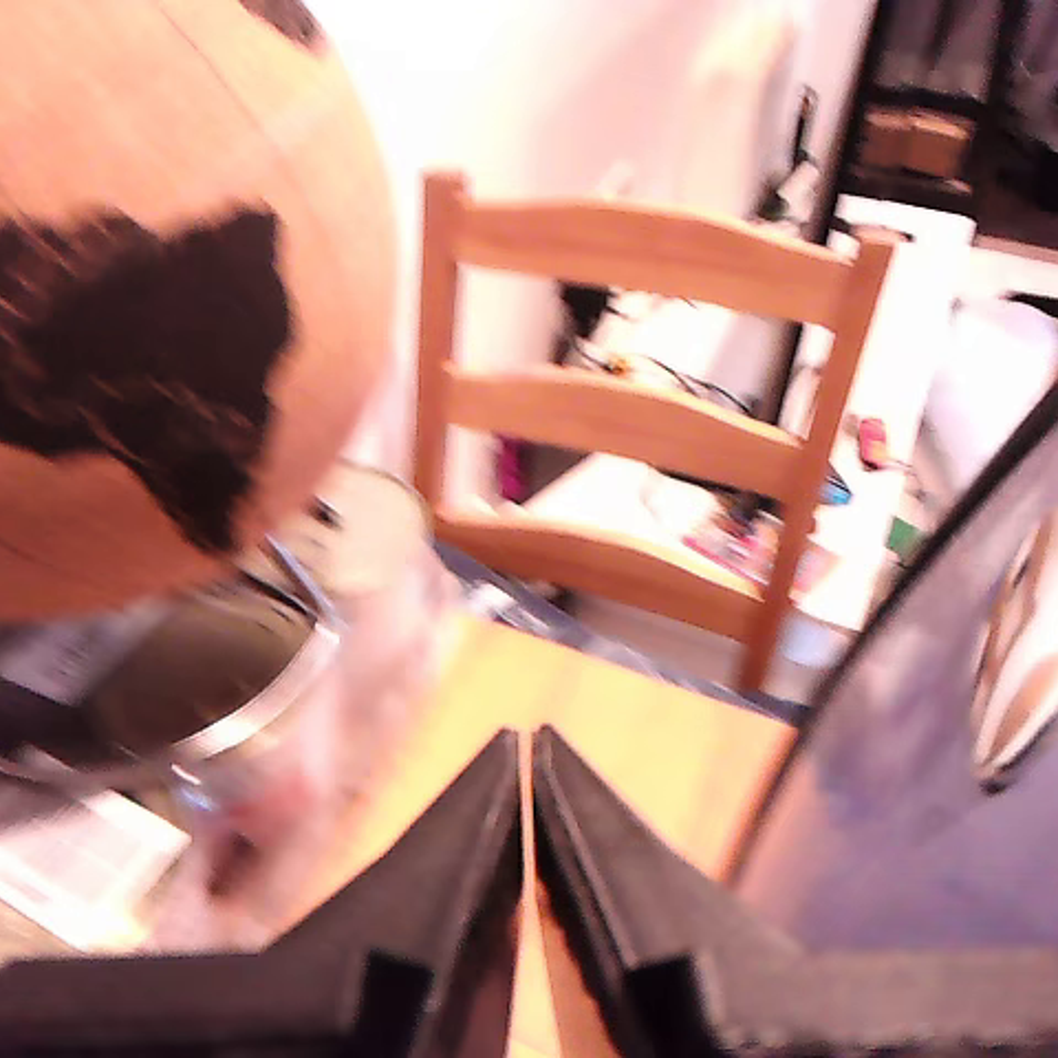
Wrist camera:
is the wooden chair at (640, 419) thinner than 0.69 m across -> Yep
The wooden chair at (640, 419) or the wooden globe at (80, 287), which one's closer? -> Looks like the wooden globe.
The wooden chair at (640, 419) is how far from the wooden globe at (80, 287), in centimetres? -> Roughly 54.3 cm.
